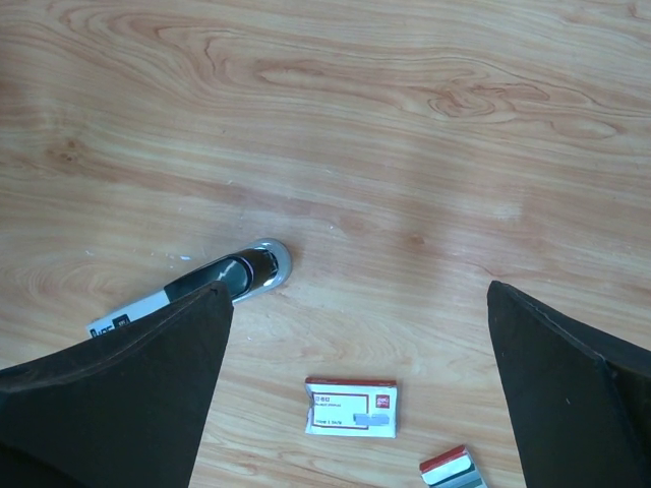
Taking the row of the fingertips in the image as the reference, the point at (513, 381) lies below it.
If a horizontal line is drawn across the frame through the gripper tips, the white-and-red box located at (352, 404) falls below it.
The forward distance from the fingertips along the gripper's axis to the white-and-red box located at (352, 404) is 31 mm.
